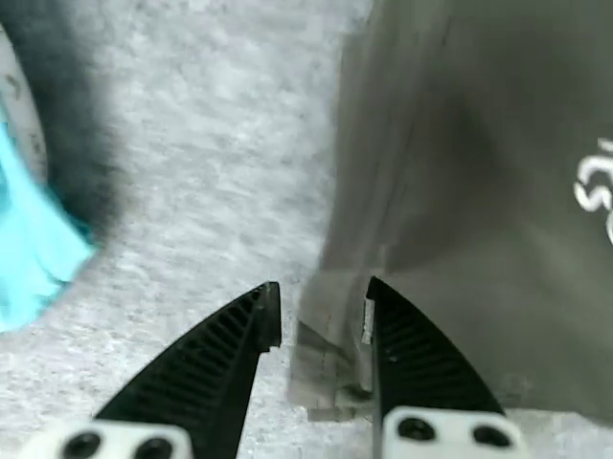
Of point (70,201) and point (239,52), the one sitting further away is point (70,201).
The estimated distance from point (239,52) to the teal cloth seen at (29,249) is 3.2 in.
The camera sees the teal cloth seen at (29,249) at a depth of 4.9 in.
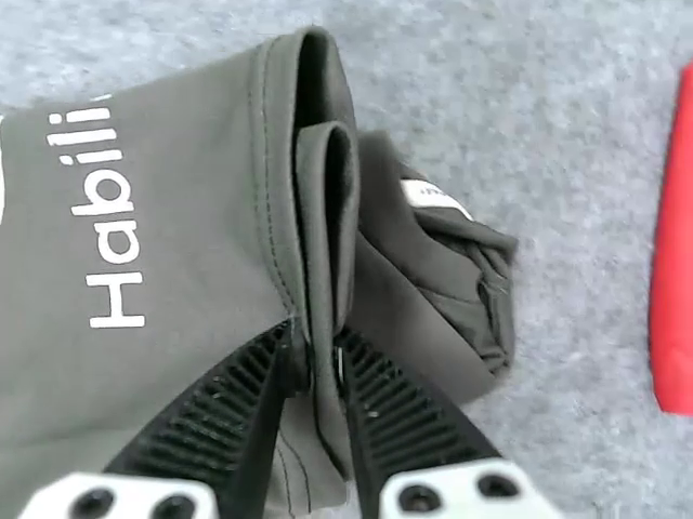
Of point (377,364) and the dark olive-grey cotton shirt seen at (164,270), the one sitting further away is the dark olive-grey cotton shirt seen at (164,270).
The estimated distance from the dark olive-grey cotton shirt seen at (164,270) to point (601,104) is 7.1 in.
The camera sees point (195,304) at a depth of 6.1 in.
